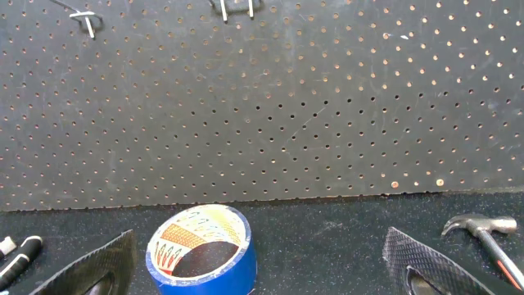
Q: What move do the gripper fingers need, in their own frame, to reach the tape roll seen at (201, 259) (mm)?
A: 64 mm to the left, 156 mm down, 115 mm forward.
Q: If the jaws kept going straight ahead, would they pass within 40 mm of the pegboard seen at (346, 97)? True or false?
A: False.
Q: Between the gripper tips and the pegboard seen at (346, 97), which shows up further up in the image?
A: The pegboard seen at (346, 97).
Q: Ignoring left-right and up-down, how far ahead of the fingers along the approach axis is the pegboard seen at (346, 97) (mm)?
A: About 218 mm.
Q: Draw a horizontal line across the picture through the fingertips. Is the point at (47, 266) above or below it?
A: Below.
